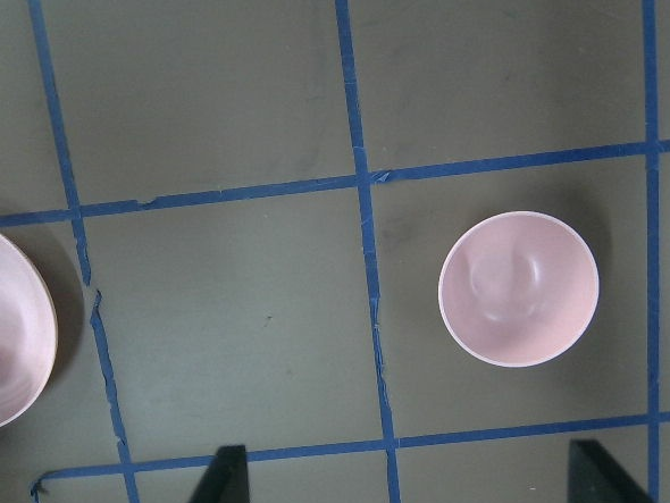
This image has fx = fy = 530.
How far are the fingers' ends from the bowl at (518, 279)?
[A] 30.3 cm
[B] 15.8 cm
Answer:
A
